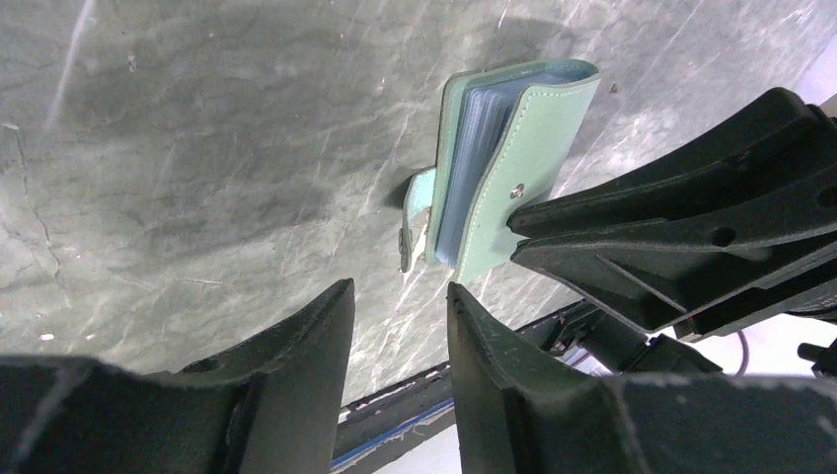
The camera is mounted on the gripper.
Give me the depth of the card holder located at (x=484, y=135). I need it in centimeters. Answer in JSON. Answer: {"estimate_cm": 17.7}
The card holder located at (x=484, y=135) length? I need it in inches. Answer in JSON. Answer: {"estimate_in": 4.0}
